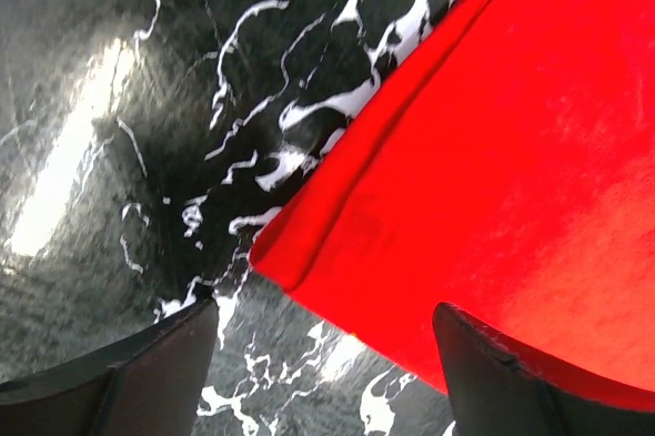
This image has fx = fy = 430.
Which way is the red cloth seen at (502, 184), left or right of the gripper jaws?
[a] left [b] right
b
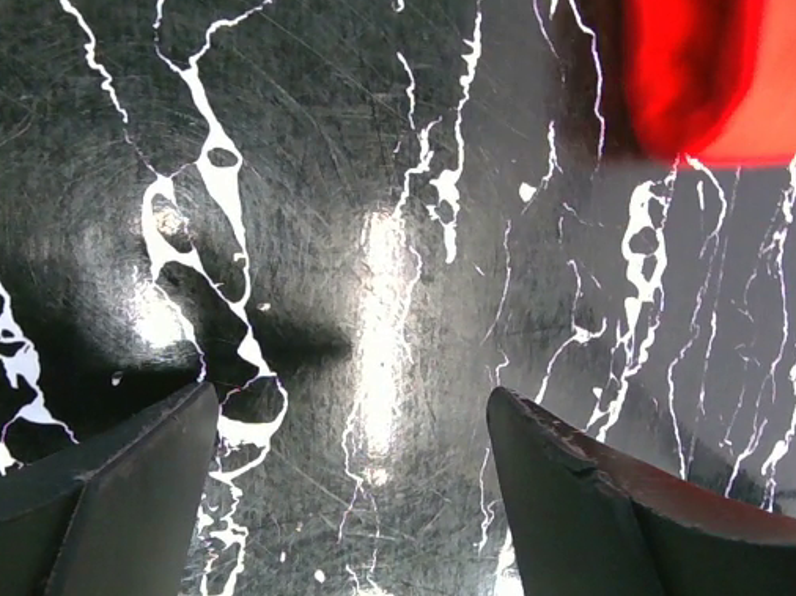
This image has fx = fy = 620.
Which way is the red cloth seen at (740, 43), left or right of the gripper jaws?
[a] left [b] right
b
